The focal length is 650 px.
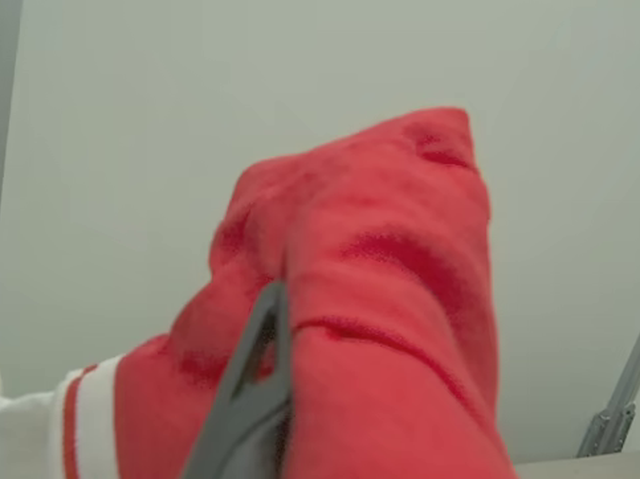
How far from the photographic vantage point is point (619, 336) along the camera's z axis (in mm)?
1088

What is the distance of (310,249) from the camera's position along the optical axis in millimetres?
90

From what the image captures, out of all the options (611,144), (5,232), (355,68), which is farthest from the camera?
(611,144)

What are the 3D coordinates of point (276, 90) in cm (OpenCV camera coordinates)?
(-4.4, -14.4, 63.2)

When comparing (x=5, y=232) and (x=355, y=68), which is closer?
(x=5, y=232)

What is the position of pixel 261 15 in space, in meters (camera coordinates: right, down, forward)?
(-0.055, -0.205, 0.597)

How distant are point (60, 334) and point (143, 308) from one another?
0.274 ft

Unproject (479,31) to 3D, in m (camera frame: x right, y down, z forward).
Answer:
(0.172, -0.227, 0.715)

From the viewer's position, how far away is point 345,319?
77 millimetres

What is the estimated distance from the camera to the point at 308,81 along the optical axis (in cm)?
64.4

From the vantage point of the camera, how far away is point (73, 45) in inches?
21.00

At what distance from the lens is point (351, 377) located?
2.77 inches

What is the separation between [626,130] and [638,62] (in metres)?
0.092

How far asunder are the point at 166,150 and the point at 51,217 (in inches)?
4.74

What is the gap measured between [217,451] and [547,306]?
962mm

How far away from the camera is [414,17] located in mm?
672

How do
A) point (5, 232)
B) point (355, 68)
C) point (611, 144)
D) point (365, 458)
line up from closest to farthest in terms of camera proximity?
point (365, 458)
point (5, 232)
point (355, 68)
point (611, 144)

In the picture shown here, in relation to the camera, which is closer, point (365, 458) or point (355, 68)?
point (365, 458)

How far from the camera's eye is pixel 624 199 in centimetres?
95.4

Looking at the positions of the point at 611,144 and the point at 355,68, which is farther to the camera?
the point at 611,144

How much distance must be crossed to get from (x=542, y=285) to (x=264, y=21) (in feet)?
1.870

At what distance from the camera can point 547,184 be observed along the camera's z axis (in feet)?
2.829

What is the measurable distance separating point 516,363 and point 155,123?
65.8 cm
